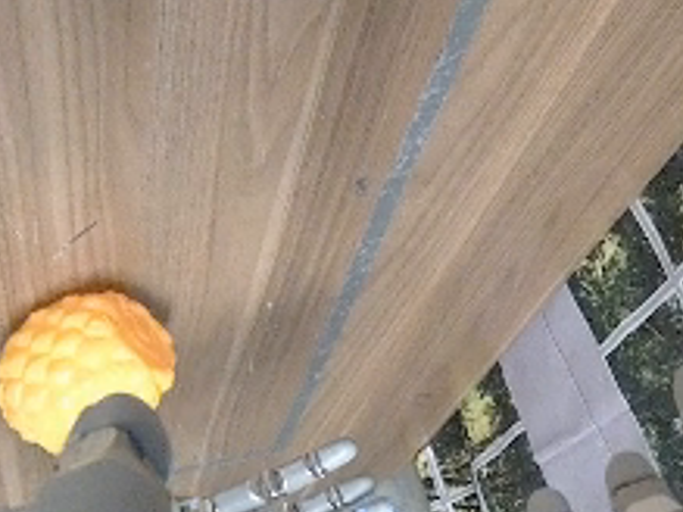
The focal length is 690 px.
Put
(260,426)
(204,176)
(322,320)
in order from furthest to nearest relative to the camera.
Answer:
(260,426) > (322,320) > (204,176)

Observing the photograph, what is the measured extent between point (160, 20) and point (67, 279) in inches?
6.95

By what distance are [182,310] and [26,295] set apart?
0.328 ft

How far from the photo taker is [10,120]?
1.183 ft

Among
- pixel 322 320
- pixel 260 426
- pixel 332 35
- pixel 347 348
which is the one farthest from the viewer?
pixel 260 426

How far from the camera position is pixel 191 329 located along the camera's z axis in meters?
0.539

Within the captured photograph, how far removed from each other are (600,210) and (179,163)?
374mm

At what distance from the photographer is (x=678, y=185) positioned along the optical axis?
572 mm

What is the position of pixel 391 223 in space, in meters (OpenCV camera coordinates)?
(0.040, -0.019, 0.520)

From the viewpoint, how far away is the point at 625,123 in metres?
0.520

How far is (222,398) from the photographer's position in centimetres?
64.5

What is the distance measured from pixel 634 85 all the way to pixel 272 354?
347mm

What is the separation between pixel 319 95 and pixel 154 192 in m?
0.107

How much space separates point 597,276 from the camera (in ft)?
2.171

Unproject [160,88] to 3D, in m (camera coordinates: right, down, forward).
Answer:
(-0.084, -0.070, 0.374)

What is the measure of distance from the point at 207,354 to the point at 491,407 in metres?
0.395

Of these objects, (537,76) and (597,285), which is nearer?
(537,76)

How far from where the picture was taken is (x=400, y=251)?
55.4 centimetres

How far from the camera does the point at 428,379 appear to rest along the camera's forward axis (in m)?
0.785

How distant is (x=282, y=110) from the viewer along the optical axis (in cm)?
40.7

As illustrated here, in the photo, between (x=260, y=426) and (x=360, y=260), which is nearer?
(x=360, y=260)

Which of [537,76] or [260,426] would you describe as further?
[260,426]

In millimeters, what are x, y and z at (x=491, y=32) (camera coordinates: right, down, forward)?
(88, -113, 412)
